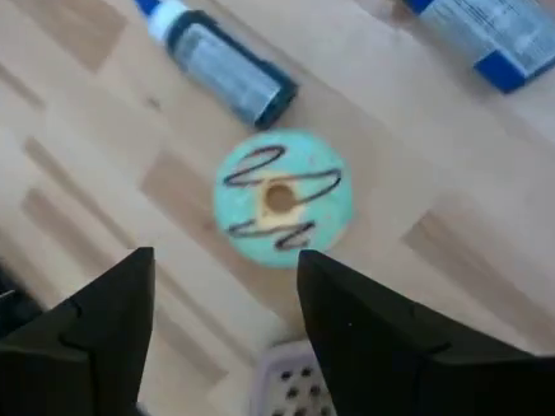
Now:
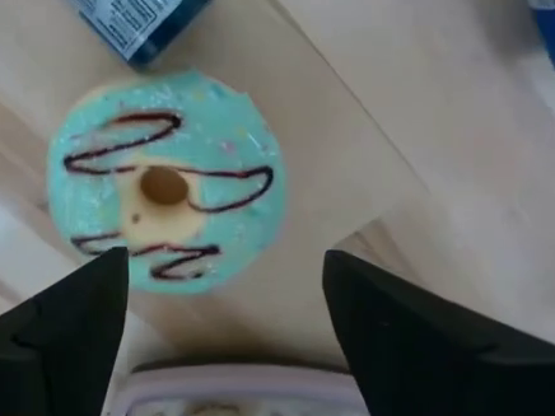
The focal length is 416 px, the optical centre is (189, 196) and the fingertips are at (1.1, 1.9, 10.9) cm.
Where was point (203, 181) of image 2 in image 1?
[300, 182]
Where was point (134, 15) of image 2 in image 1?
[256, 101]
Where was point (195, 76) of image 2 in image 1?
[292, 129]
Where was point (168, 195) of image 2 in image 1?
[282, 206]
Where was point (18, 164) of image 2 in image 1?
[195, 203]
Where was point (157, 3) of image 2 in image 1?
[266, 94]
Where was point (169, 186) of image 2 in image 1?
[282, 193]
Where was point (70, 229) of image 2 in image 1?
[228, 221]
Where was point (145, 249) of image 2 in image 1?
[270, 231]
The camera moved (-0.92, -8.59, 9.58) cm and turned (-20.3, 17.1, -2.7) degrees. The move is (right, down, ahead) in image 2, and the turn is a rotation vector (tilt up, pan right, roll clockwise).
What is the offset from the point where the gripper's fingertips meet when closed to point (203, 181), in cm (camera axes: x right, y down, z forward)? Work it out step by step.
Same point in image 1: (300, 182)
Lens distortion: small
With the camera's turn undone = (300, 182) rotated by (20.3, -17.1, 2.7) degrees = (180, 31)
Parallax in y = 31 − 181 = -150 px
Pixels from centre = 31 − 196 = -165 px
Depth = (focal length × move down − pixels from centre × move ahead) ÷ parallax = (416 × (-8.59) − (-165) × 9.58) ÷ (-150) = (-3573.44 − (-1580.7)) ÷ (-150) = -1992.74 ÷ (-150) = 13.3 cm
Right of the camera = (x − centre x) × depth ÷ focal length = (203 − 189) × 13.3 ÷ 416 = 0.4 cm
Down from the camera = (y − centre y) × depth ÷ focal length = (181 − 196) × 13.3 ÷ 416 = -0.5 cm
Offset = (right, down, depth) − fingertips = (0.4, -0.5, 13.3) − (1.1, 1.9, 10.9) = (-0.7, -2.4, 2.4) cm
If I closed now, would that point be between the fingertips? no
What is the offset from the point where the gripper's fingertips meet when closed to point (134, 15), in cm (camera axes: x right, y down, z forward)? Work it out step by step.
Same point in image 1: (256, 101)
Lens distortion: small
With the camera's turn undone = (256, 101) rotated by (20.3, -17.1, 2.7) degrees = (139, -75)
Parallax in y = -75 − 15 = -90 px
Pixels from centre = -75 − 196 = -271 px
Depth = (focal length × move down − pixels from centre × move ahead) ÷ parallax = (416 × (-8.59) − (-271) × 9.58) ÷ (-90) = (-3573.44 − (-2596.18)) ÷ (-90) = -977.26 ÷ (-90) = 10.9 cm
Right of the camera = (x − centre x) × depth ÷ focal length = (134 − 189) × 10.9 ÷ 416 = -1.4 cm
Down from the camera = (y − centre y) × depth ÷ focal length = (15 − 196) × 10.9 ÷ 416 = -4.7 cm
Offset = (right, down, depth) − fingertips = (-1.4, -4.7, 10.9) − (1.1, 1.9, 10.9) = (-2.5, -6.6, 0.0) cm
If I closed now, would that point be between the fingertips? no
